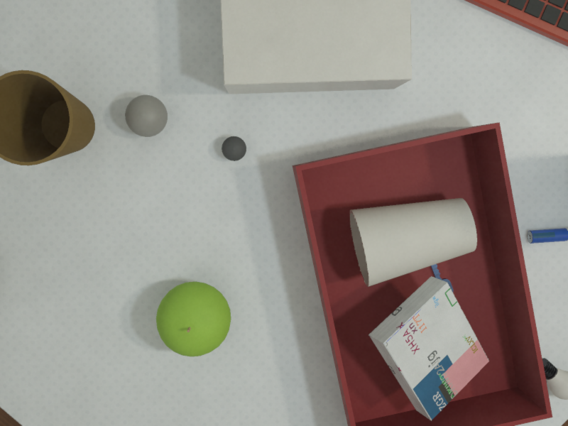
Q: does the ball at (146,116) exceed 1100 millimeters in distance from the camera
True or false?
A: False
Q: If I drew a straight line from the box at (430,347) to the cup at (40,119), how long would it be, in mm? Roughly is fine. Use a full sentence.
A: The segment joining the box at (430,347) and the cup at (40,119) has a length of 461 millimeters.
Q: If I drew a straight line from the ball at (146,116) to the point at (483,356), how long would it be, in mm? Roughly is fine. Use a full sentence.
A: A straight line from the ball at (146,116) to the point at (483,356) would be 422 millimeters long.
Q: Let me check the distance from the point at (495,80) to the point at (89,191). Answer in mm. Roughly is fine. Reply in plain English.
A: Straight-line distance, the point at (495,80) to the point at (89,191): 452 millimeters.
